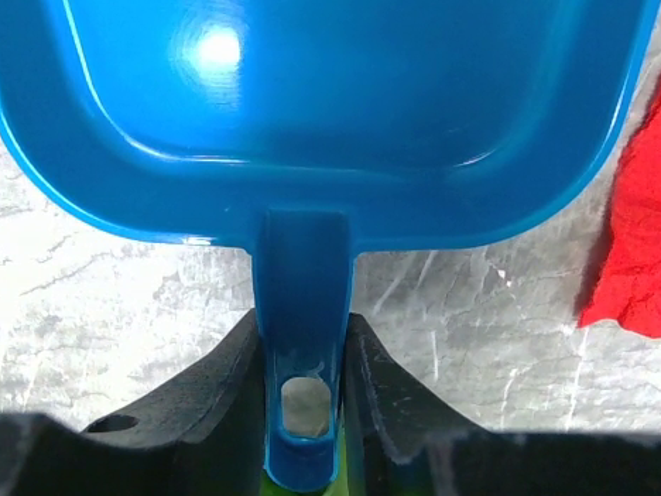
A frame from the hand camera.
Does the surface at [469, 314] lie beyond 300 millimetres of the camera? Return a boolean. false
how far is it the surface at [82, 174] to the surface at [469, 314]
Answer in mm. Roughly is fine. Tell me briefly. roughly 113 millimetres
Can you tell me which is farther away, the surface at [82, 174] or the surface at [640, 209]? Tell me briefly. The surface at [640, 209] is the farther one.
Estimate, in the real 3D scene, the distance from the surface at [640, 209] to the surface at [356, 133]. Answer in mm. Roughly is fine. Tell me briefly. It's about 84 millimetres.
How far is the surface at [230, 127] from where the picture was taken? Answer in mm. Roughly is fine. Tell me briefly. Close to 113 millimetres.
Estimate the distance that separates the surface at [194, 225] and the surface at [230, 127]. Answer in mm. Roughly is fine. Tell me briefly. My estimate is 21 millimetres.
Need depth of the surface at [503, 201] from the camera. Answer in mm. Roughly is fine. Tell me briefly. The depth is 107 millimetres.
From the viewpoint of this shot, is the surface at [356, 133] under 170 millimetres away? Return a boolean. true
